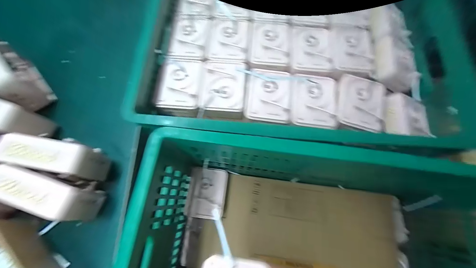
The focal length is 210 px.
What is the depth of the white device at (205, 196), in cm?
54.4
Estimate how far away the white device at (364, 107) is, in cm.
46.8
